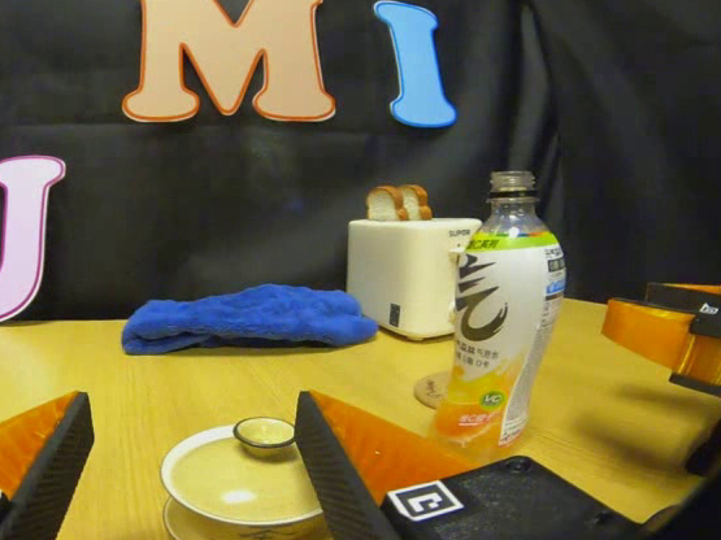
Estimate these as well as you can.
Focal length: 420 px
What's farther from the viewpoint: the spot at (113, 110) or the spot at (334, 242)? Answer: Out of the spot at (113, 110) and the spot at (334, 242), the one further from the camera is the spot at (334, 242).
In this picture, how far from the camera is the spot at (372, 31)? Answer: The camera is separated from the spot at (372, 31) by 68.4 cm.
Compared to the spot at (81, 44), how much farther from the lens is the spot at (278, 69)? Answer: Compared with the spot at (81, 44), the spot at (278, 69) is farther from the lens by 17.0 cm.
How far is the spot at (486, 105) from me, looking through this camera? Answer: Looking through the camera, the spot at (486, 105) is about 82.8 cm away.
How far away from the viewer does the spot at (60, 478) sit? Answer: From the viewpoint of this photo, the spot at (60, 478) is 8.1 cm away.
